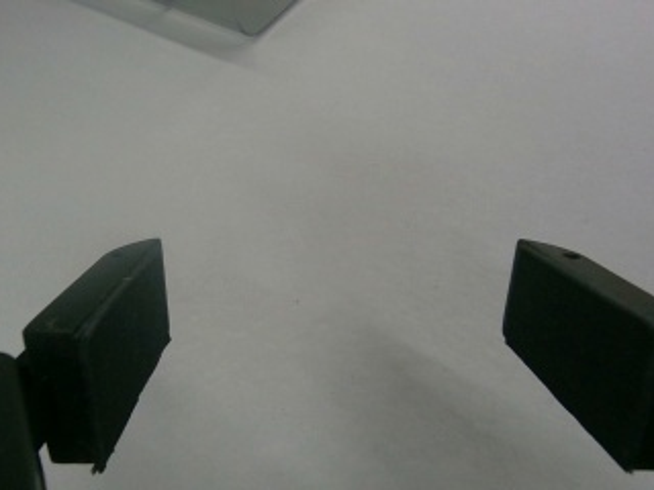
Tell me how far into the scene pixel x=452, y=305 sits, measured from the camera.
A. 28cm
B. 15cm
B
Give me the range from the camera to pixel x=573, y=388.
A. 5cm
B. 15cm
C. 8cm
C
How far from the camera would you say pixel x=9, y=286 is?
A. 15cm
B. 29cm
A
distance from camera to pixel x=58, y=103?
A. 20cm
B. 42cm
A
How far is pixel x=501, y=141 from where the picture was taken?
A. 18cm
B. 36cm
A
